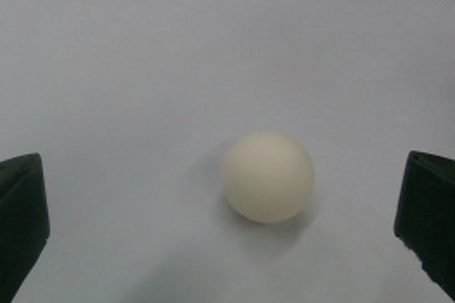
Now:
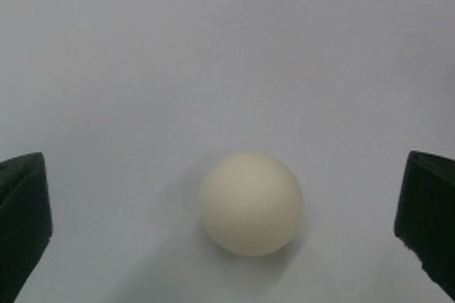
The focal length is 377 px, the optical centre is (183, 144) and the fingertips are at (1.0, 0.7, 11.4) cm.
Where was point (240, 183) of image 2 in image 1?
[259, 159]
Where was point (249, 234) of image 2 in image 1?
[267, 201]
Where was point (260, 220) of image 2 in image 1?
[276, 188]
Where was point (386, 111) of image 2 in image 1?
[389, 113]
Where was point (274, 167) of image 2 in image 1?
[290, 144]
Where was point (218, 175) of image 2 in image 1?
[240, 151]
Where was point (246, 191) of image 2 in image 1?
[265, 163]
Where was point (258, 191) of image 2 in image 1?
[275, 163]
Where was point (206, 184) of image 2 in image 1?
[229, 159]
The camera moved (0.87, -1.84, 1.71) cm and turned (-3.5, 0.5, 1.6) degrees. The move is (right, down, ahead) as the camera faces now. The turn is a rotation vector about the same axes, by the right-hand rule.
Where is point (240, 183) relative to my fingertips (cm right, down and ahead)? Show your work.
Same point in image 1: (259, 159)
Lens distortion: small
With the camera's turn undone = (259, 159) rotated by (3.5, -0.5, -1.6) degrees = (256, 134)
Disparity in y = 134 - 183 = -49 px
Pixels from centre = 134 - 144 = -10 px
Depth = (focal length · move down - pixels from centre · move ahead) / disparity = (377 · (-1.84) - (-10) · 1.71) / (-49) = (-693.68 - (-17.1)) / (-49) = -676.58 / (-49) = 13.8 cm
Right of the camera = (x - centre x) · depth / focal length = (240 - 183) · 13.8 / 377 = 2.1 cm
Down from the camera = (y - centre y) · depth / focal length = (183 - 144) · 13.8 / 377 = 1.4 cm
From the fingertips = (right, down, depth) - fingertips = (2.1, 1.4, 13.8) - (1.0, 0.7, 11.4) = (1.1, 0.7, 2.4) cm
Is that point where the fingertips would close? no
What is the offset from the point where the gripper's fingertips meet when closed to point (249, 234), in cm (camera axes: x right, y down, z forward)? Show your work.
Same point in image 1: (267, 201)
Lens distortion: small
With the camera's turn undone = (267, 201) rotated by (3.5, -0.5, -1.6) degrees = (264, 175)
Disparity in y = 175 - 234 = -59 px
Pixels from centre = 175 - 144 = 31 px
Depth = (focal length · move down - pixels from centre · move ahead) / disparity = (377 · (-1.84) - 31 · 1.71) / (-59) = (-693.68 - 53.01) / (-59) = -746.69 / (-59) = 12.7 cm
Right of the camera = (x - centre x) · depth / focal length = (249 - 183) · 12.7 / 377 = 2.2 cm
Down from the camera = (y - centre y) · depth / focal length = (234 - 144) · 12.7 / 377 = 3.0 cm
From the fingertips = (right, down, depth) - fingertips = (2.2, 3.0, 12.7) - (1.0, 0.7, 11.4) = (1.2, 2.3, 1.3) cm
Is that point where the fingertips would close? no
